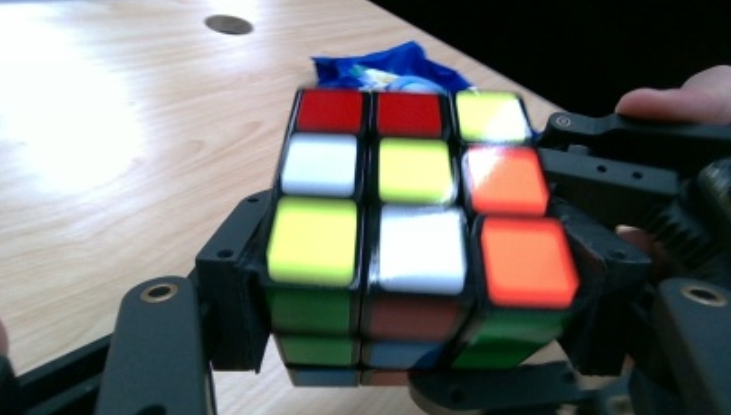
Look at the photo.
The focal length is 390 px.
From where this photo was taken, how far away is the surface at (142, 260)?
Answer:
19.9 cm.
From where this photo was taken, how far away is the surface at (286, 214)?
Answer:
7.2 cm.
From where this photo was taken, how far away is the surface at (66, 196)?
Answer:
21.4 cm.
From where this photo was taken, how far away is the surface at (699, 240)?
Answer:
11.4 cm.
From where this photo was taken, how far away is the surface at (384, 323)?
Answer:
7.2 cm.
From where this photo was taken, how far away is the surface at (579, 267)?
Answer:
7.3 cm.
